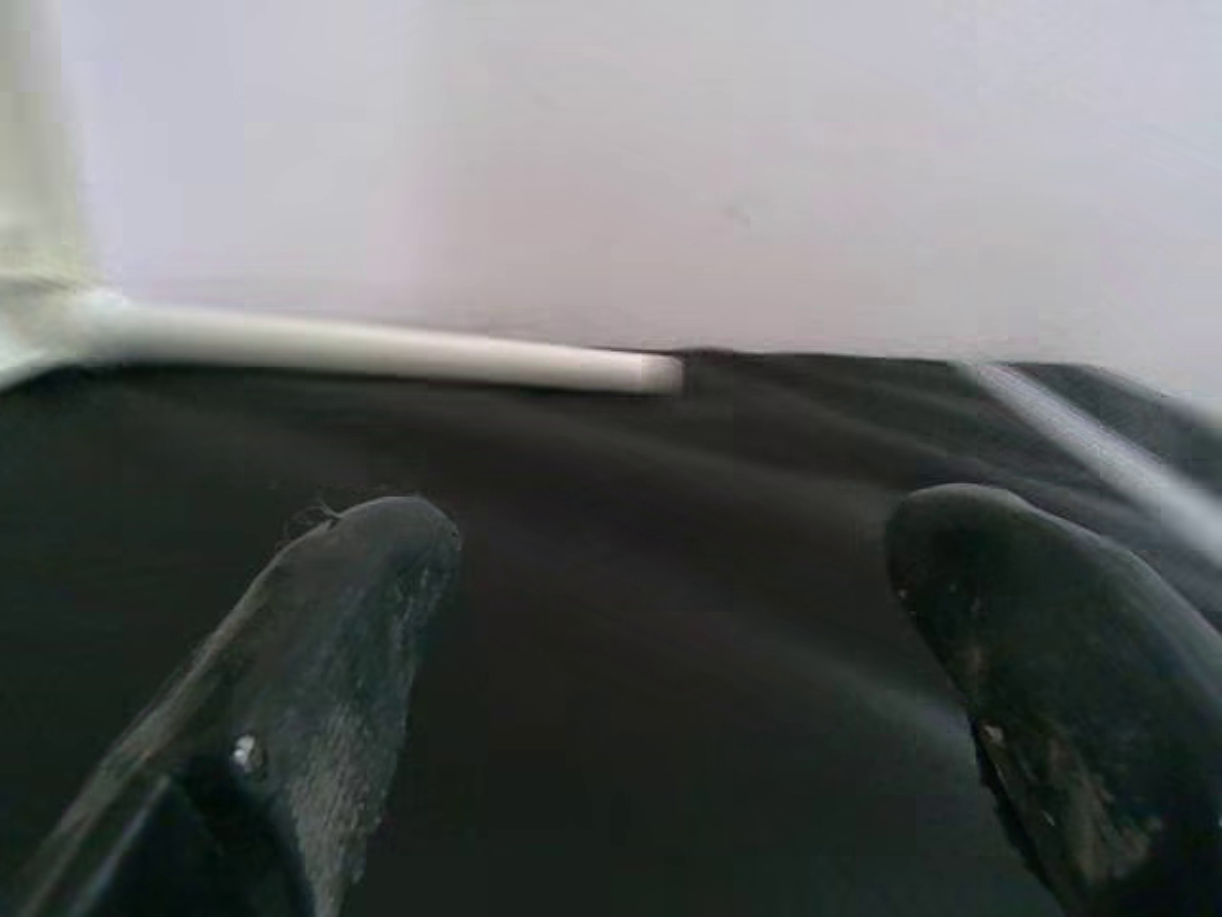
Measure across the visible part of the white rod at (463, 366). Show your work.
Physical size ~ 39.3 cm
Opposite edges: (74, 322), (673, 391)
Size in pixels = sqrt((673 - 74)**2 + (391 - 322)**2) = 603 px
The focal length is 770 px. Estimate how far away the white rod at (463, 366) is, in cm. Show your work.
Depth = focal length * physical size / size in pixels = 770 * 39.3 / 603 = 50.2 cm
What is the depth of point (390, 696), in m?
0.08
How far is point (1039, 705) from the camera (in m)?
0.07
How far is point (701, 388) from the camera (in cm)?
56.7
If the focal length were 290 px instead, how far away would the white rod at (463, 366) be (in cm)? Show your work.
Depth = focal length * physical size / size in pixels = 290 * 39.3 / 603 = 18.9 cm
